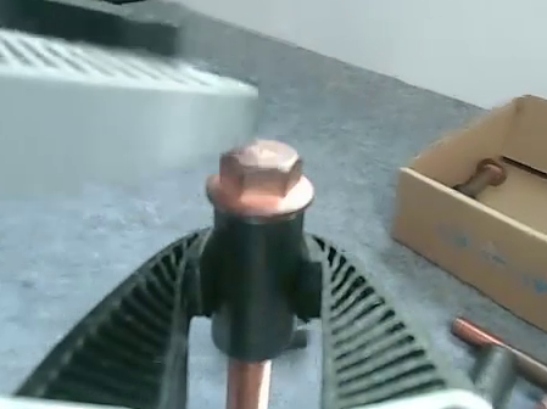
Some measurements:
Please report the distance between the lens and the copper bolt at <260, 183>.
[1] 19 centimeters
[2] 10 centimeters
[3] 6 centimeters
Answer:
2
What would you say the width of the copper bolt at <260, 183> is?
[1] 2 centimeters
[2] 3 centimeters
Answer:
1
